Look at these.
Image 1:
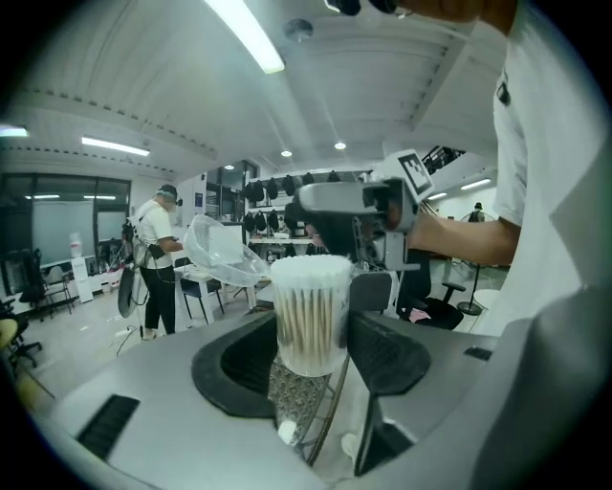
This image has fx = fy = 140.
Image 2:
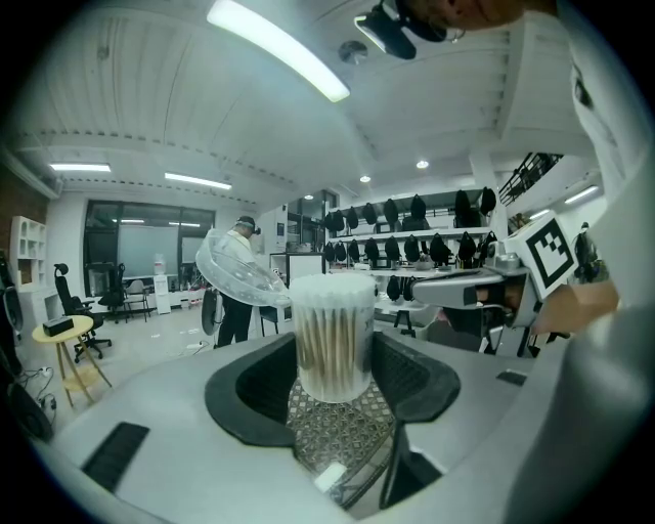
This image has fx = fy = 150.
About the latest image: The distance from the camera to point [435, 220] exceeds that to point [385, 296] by 3.51 m.
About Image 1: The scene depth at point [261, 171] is 7.10 m.
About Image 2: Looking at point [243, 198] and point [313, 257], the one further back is point [243, 198].
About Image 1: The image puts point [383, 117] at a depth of 1.61 m.
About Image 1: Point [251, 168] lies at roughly 6.62 m from the camera.
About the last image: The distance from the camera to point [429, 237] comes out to 1.48 m.
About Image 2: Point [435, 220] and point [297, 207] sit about 5.62 m from each other.
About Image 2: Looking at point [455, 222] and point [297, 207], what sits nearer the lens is point [455, 222].
